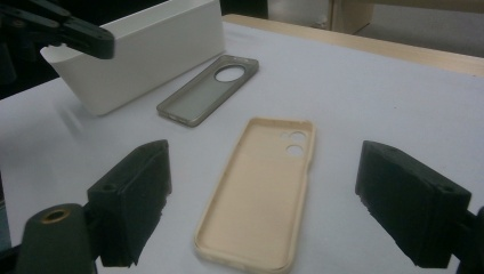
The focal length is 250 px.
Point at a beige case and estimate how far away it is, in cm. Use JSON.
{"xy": [259, 198], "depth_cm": 22.7}
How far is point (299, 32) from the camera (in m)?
0.540
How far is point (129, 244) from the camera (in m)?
0.067
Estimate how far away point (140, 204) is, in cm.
7.2
